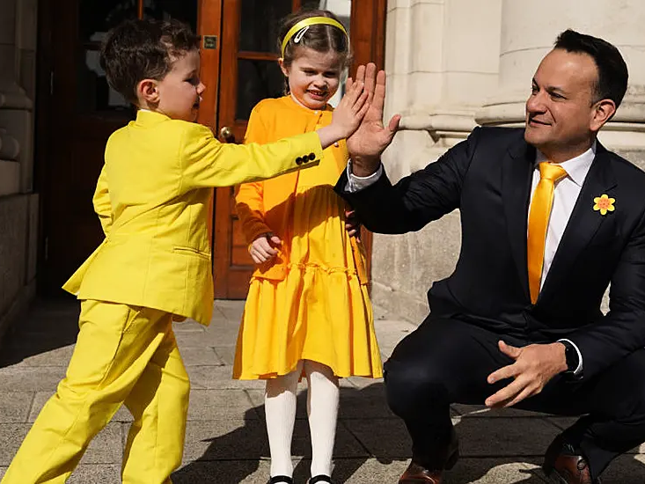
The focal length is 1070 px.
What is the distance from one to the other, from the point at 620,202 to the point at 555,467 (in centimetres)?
90

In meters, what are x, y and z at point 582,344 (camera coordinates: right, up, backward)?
(0.80, -0.31, -3.27)

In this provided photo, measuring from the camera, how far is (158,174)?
3.20 metres

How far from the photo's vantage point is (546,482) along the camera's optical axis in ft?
12.5

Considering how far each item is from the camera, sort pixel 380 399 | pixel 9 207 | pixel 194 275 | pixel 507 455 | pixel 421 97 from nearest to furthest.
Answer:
pixel 194 275, pixel 507 455, pixel 380 399, pixel 9 207, pixel 421 97

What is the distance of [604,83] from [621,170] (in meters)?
0.29

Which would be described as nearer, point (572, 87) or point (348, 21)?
point (572, 87)

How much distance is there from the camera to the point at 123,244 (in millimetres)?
3220

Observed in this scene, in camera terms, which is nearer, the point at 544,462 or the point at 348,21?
the point at 544,462

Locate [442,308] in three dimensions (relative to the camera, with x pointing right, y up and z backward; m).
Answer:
(0.41, -0.23, -3.68)

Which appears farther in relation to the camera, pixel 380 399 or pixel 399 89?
pixel 399 89

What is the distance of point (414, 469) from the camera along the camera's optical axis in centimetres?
355

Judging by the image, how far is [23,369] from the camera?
5506 millimetres

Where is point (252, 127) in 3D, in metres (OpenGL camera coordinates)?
(-0.24, 0.40, -3.74)

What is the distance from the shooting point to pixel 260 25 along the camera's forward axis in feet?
26.9

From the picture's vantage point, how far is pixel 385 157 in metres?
8.20

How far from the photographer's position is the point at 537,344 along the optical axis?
3.17 metres

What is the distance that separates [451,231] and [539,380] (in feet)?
12.3

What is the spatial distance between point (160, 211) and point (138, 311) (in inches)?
12.0

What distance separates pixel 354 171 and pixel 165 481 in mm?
1138

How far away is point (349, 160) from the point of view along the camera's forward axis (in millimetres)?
3433

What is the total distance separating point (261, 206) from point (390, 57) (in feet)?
15.8

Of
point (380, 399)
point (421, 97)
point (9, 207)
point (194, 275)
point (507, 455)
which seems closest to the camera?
point (194, 275)
